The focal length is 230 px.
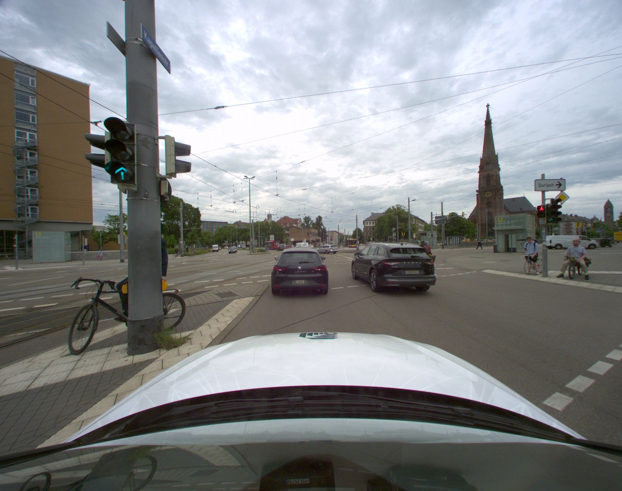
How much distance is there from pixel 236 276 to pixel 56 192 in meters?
62.6

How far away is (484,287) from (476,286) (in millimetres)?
317

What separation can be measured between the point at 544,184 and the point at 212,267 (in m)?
19.8

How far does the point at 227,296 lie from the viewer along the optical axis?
22.4 ft

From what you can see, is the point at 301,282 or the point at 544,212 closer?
the point at 301,282

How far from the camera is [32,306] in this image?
21.3 feet

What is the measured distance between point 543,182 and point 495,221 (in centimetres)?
2055

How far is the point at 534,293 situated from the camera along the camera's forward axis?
7243 mm

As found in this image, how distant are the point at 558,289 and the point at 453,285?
3.20m

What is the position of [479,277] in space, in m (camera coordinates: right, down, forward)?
(7.48, 1.51, 10.60)

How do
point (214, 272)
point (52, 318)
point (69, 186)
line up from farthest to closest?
point (69, 186) → point (214, 272) → point (52, 318)

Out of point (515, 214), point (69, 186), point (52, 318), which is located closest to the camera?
point (52, 318)

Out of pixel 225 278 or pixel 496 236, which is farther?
pixel 496 236

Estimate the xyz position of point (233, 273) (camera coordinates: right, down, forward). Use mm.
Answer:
(-4755, 1666, 13502)

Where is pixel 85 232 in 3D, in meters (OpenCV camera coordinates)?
(-60.50, -3.09, 61.18)

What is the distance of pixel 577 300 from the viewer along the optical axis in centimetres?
636

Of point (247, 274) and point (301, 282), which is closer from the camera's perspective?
point (301, 282)

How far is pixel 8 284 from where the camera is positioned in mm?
10892

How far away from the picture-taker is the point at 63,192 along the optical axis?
48924mm

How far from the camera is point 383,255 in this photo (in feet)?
23.9

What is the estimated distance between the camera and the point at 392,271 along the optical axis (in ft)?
21.6

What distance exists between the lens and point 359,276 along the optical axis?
965cm

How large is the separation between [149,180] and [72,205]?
224ft
